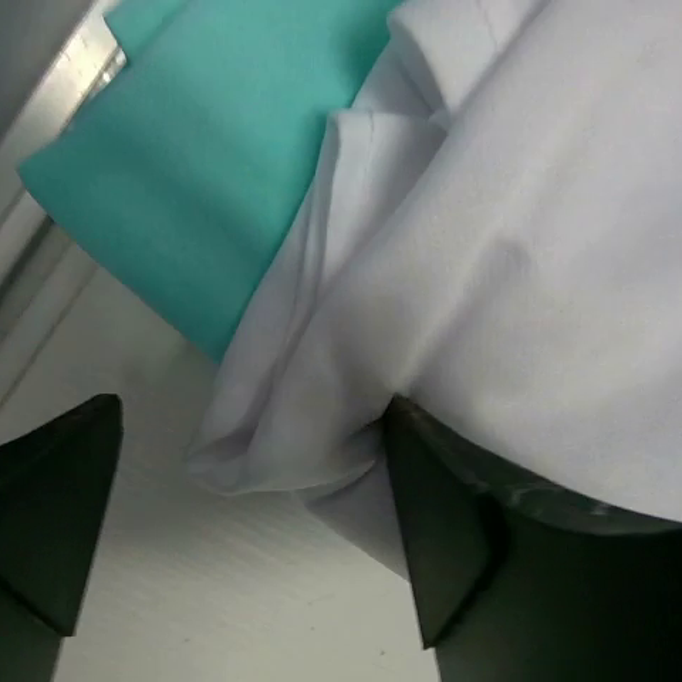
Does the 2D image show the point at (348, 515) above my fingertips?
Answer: no
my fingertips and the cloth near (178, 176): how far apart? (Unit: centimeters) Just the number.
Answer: 6.2
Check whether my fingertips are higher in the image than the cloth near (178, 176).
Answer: no
